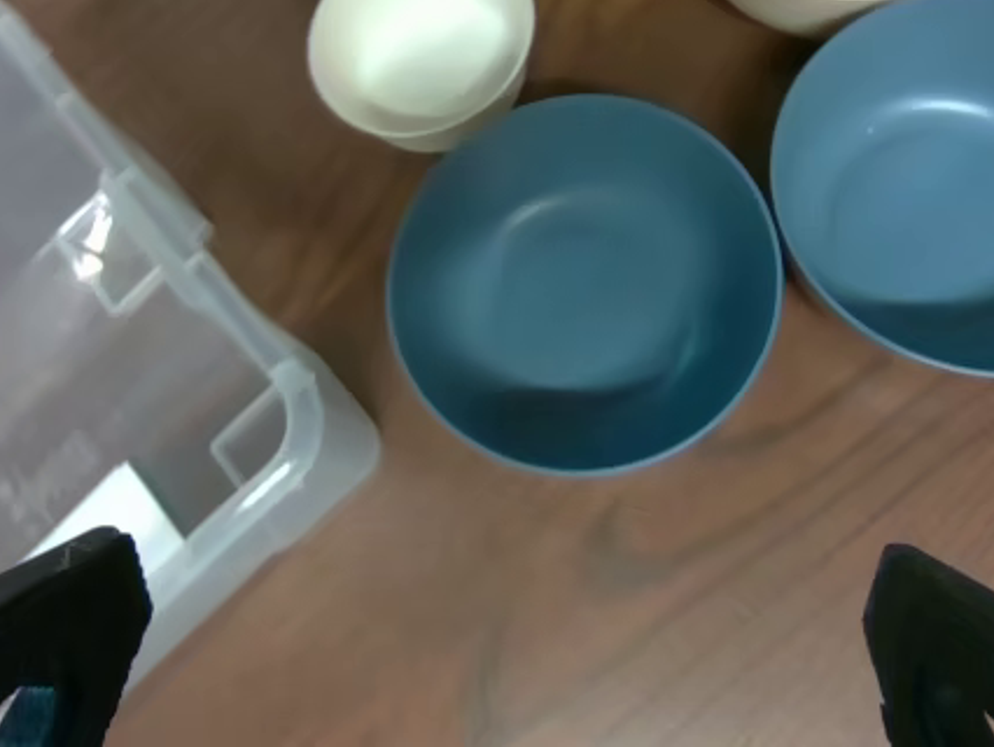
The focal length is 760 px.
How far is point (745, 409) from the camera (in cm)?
35.7
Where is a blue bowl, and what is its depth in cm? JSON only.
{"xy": [586, 269], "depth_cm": 38.5}
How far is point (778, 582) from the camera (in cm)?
33.8
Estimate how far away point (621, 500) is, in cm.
35.9
